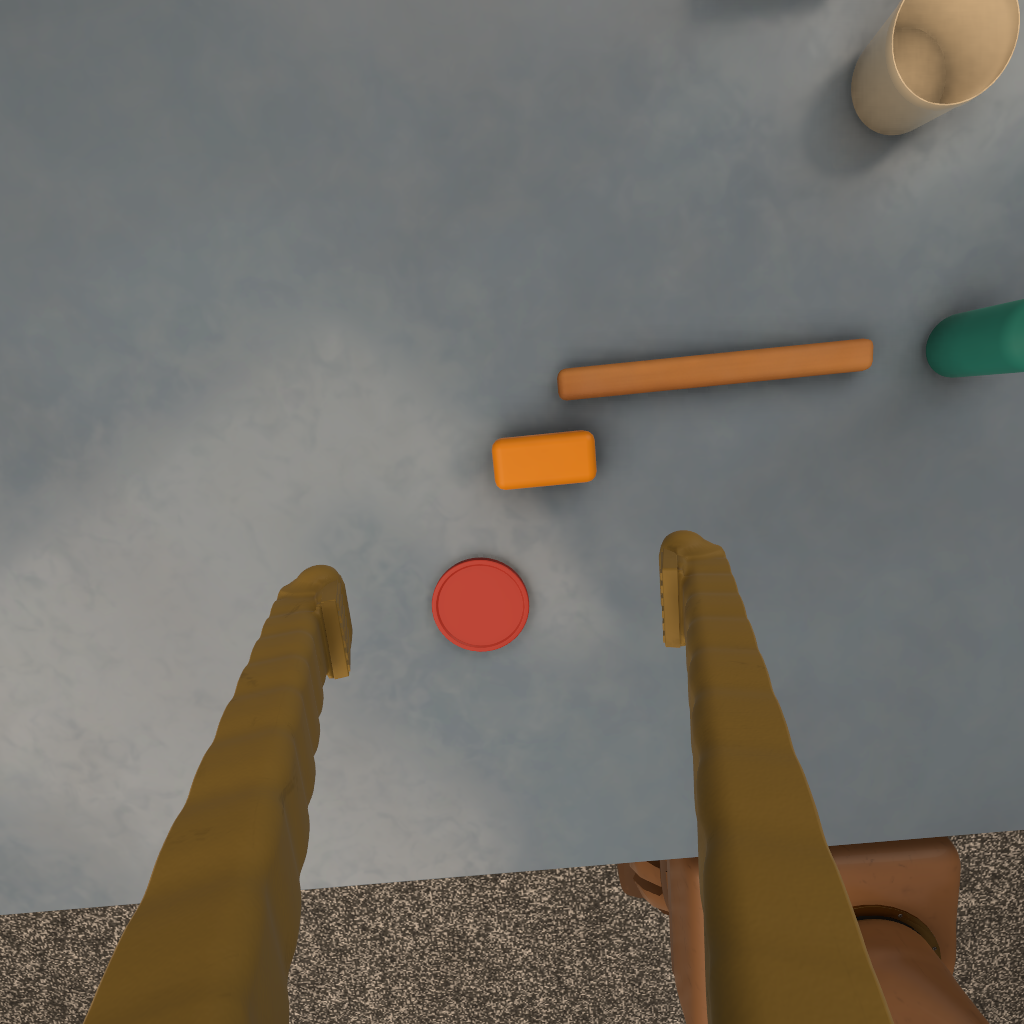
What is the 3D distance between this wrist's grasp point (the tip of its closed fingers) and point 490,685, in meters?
0.363

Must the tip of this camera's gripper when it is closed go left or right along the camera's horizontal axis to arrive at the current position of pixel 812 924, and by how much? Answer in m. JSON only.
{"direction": "right", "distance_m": 0.040}

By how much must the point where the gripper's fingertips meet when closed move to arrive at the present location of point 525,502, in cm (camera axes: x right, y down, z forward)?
(1.8, -4.6, 28.5)

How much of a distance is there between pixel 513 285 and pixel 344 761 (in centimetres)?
55.1

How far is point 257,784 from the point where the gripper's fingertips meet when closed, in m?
0.143

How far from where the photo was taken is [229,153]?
1.484ft

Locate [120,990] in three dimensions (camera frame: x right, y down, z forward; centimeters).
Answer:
(-4.8, 5.9, 6.1)

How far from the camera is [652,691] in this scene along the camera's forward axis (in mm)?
558

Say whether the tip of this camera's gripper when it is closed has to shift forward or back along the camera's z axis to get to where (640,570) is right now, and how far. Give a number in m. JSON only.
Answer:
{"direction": "forward", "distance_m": 0.300}

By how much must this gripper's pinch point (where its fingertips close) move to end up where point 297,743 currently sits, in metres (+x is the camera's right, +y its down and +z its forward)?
(-0.048, 0.020, -0.112)

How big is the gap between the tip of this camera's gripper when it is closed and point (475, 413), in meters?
0.301

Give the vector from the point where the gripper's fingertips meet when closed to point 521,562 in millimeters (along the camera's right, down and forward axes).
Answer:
(14, 18, 298)

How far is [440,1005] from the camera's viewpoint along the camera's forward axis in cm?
158.6

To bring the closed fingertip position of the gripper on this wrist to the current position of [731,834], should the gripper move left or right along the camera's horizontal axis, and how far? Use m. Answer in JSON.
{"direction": "right", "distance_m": 0.037}

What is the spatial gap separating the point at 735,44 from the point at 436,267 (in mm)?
324

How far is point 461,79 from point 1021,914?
8.277 ft

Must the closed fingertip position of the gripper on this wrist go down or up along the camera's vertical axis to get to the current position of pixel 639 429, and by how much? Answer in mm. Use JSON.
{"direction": "up", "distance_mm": 119}

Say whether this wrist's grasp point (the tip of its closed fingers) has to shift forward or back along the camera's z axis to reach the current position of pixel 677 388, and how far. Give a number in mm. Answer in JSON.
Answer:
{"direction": "forward", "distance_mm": 246}

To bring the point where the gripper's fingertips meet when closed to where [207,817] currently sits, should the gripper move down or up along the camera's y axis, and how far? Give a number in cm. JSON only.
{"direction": "down", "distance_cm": 1.8}

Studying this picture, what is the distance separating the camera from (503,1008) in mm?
1589
